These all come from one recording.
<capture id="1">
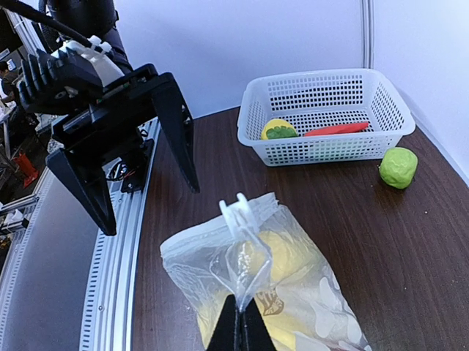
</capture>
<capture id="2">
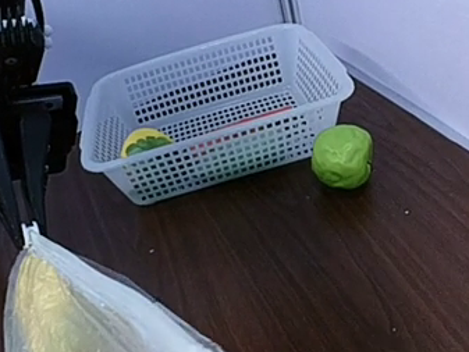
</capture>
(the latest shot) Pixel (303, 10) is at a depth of 90.3 centimeters.
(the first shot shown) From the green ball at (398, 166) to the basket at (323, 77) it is 31.4 centimeters.
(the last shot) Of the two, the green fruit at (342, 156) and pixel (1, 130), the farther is the green fruit at (342, 156).
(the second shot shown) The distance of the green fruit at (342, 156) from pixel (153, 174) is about 22.9 centimeters.
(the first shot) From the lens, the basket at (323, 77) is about 57.5 centimeters away.
